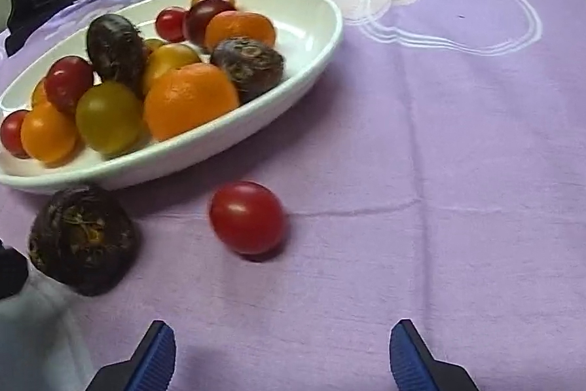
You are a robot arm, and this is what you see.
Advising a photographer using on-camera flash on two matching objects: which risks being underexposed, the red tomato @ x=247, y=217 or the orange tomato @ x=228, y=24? the orange tomato
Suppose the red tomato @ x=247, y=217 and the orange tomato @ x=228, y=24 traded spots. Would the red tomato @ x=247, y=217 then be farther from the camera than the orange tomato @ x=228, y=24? yes
